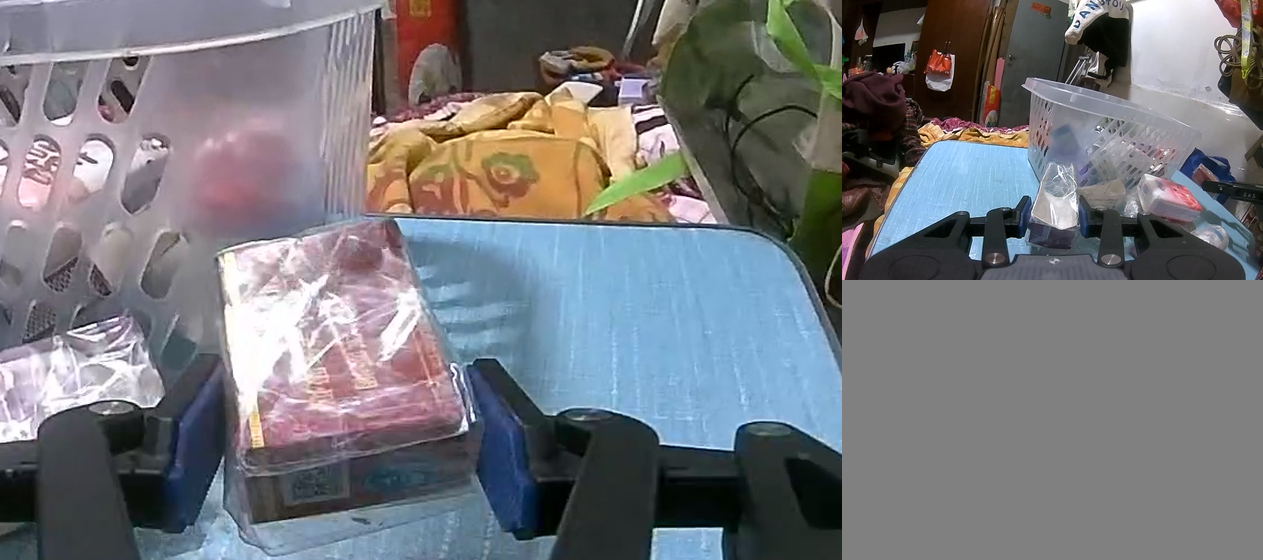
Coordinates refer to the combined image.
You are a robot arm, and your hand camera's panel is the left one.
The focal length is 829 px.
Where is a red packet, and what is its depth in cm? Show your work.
Position in the image: (342, 382)
Opposite edges: (230, 387), (447, 351)
Size in the image = √((447 - 230)² + (387 - 351)²) = 220 px
True size ≈ 3.4 cm
Depth = focal length × true size / size in the image = 829 × 3.4 / 220 = 12.8 cm
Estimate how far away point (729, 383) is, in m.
0.231
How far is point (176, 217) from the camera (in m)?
0.225
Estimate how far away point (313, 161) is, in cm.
23.5
